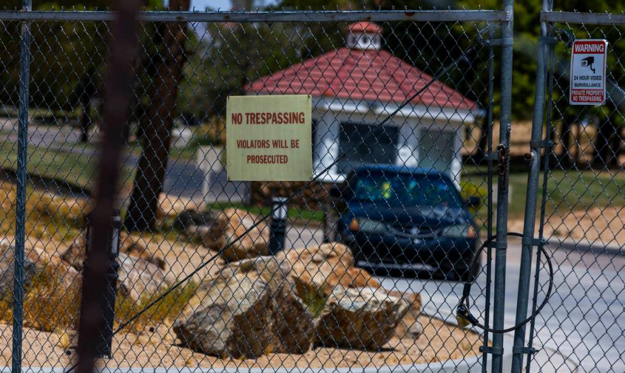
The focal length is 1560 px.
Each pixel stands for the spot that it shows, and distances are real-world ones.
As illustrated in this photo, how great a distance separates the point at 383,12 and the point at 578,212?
113 ft

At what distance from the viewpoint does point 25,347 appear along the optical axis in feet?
35.7

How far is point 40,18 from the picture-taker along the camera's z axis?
26.3ft

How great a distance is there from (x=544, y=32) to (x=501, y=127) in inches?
18.5

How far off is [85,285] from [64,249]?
16.7 meters

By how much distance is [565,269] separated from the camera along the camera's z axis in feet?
82.7

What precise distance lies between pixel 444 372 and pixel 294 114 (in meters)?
3.29

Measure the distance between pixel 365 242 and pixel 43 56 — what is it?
10387 millimetres

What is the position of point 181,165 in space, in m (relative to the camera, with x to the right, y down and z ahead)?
(-5.41, -0.88, 64.44)

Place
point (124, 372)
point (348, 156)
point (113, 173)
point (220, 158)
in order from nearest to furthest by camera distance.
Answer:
point (113, 173) → point (124, 372) → point (348, 156) → point (220, 158)

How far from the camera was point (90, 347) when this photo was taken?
2.40 metres

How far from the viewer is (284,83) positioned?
1280 inches

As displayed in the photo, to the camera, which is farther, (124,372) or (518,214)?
(518,214)

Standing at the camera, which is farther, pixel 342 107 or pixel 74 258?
pixel 74 258

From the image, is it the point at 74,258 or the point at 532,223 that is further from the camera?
the point at 74,258

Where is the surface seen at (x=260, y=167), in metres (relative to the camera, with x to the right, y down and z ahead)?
(-0.25, -0.09, 7.56)

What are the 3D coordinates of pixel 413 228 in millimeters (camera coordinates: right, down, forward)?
(1264, 530, 19531)

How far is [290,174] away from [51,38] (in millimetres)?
26661

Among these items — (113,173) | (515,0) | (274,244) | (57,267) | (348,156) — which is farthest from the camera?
(515,0)

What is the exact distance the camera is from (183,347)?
11250mm

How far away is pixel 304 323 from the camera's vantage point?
1149 cm

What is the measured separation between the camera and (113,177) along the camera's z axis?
232 cm

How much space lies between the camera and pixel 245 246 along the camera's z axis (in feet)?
66.0
